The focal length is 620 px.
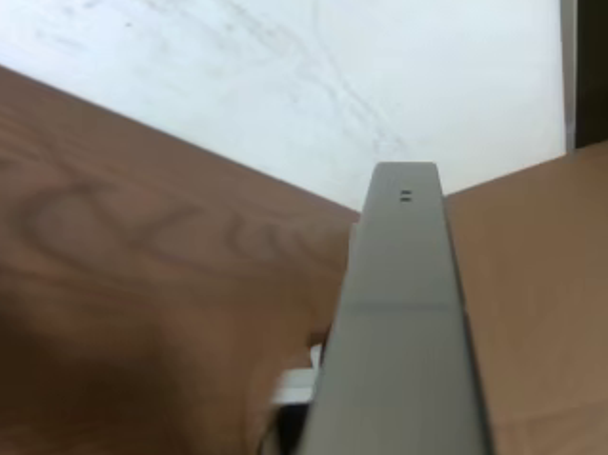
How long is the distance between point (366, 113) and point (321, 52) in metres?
0.15

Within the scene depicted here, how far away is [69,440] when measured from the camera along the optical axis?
0.37 meters

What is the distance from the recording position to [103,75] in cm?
47.3

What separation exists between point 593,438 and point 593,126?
1.770 feet

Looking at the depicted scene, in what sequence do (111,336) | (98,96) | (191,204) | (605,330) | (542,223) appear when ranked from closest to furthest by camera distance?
(111,336), (98,96), (191,204), (605,330), (542,223)

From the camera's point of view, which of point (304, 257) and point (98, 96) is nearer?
point (98, 96)

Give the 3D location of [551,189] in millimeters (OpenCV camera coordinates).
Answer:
(432, -68, 1033)

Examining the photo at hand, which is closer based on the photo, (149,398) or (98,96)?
(149,398)

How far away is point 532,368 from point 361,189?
16.87 inches

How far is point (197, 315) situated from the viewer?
533 millimetres

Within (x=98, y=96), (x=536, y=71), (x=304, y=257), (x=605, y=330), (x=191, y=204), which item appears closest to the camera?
(x=98, y=96)

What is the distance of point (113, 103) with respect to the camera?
20.47 inches

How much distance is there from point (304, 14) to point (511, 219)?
72.4cm

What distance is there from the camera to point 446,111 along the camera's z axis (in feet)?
2.29

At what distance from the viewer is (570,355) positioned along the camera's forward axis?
3.213 feet

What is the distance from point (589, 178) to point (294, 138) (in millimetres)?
599

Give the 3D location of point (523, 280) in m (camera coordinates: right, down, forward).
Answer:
(0.382, 0.092, 1.032)

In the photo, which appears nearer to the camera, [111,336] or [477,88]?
[111,336]

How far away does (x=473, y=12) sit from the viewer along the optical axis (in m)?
0.49

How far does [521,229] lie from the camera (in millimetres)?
1048

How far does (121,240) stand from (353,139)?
1.071ft

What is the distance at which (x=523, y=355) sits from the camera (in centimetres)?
101.5

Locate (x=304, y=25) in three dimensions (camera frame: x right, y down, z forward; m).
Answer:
(0.002, -0.146, 0.463)
